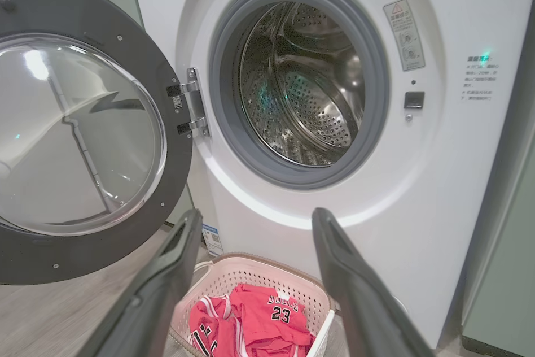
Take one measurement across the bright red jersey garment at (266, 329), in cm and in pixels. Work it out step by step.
Actual size: about 12.4 cm
Edge pixels: (243, 336), (305, 319)
Apparent size = sqrt((305 - 243)^2 + (336 - 319)^2) = 64 px
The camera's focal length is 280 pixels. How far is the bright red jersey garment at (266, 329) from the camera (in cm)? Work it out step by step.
Distance from the camera = focal length * actual size / apparent size = 280 * 12.4 / 64 = 54.2 cm
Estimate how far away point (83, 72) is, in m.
0.42
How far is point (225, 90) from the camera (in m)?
0.57
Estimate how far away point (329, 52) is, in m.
0.74
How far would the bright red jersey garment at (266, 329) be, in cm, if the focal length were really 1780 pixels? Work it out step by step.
Distance from the camera = focal length * actual size / apparent size = 1780 * 12.4 / 64 = 344.9 cm
